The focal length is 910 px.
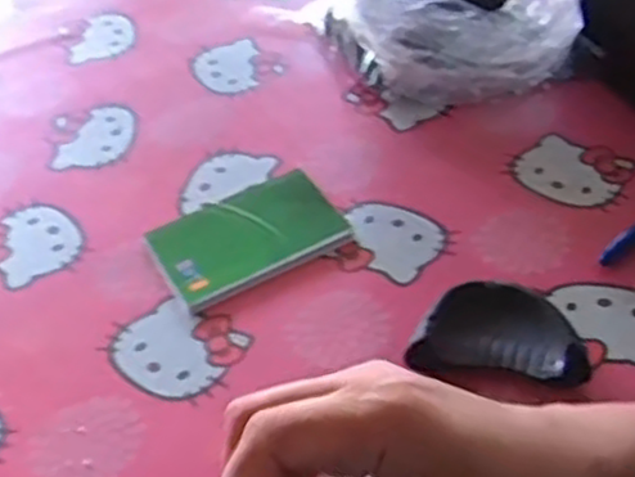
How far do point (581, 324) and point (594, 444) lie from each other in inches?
11.37

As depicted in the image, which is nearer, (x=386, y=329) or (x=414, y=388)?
(x=414, y=388)

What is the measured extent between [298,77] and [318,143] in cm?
10.2

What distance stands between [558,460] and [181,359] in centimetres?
33.9

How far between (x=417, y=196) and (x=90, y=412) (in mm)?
276

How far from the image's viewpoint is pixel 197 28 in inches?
33.78

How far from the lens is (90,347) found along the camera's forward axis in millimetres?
596

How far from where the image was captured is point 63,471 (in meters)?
0.532

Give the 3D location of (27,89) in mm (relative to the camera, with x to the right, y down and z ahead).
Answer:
(-255, -131, 803)

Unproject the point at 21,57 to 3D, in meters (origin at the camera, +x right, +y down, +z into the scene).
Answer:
(-0.274, -0.168, 0.843)

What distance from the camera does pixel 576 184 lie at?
66.5cm

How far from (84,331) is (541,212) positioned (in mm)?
330

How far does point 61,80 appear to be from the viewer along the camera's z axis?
809 millimetres

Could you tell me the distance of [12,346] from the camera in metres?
0.602

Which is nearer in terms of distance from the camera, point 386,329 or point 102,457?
point 102,457

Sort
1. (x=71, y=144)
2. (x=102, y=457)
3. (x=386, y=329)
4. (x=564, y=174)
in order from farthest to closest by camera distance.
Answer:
1. (x=71, y=144)
2. (x=564, y=174)
3. (x=386, y=329)
4. (x=102, y=457)

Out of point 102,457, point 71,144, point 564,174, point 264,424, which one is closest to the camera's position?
point 264,424

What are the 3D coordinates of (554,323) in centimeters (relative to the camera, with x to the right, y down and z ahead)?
(14.6, 5.2, 55.6)

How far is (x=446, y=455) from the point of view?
270 millimetres

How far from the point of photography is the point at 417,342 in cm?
54.4

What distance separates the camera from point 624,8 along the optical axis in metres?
0.699

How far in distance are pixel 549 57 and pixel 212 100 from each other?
11.04 inches
